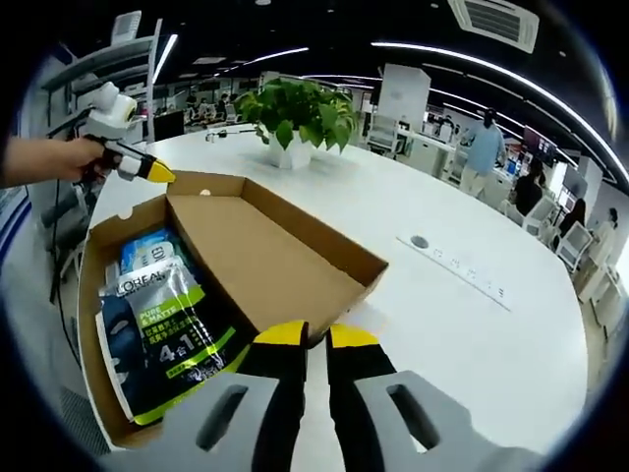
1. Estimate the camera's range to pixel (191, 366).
10.8 centimetres.
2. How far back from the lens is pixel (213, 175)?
31.4 centimetres.
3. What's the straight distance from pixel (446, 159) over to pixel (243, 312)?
324.7 centimetres.
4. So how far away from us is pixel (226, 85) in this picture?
486.0 centimetres.
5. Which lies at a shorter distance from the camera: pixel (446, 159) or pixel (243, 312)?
Pixel (243, 312).
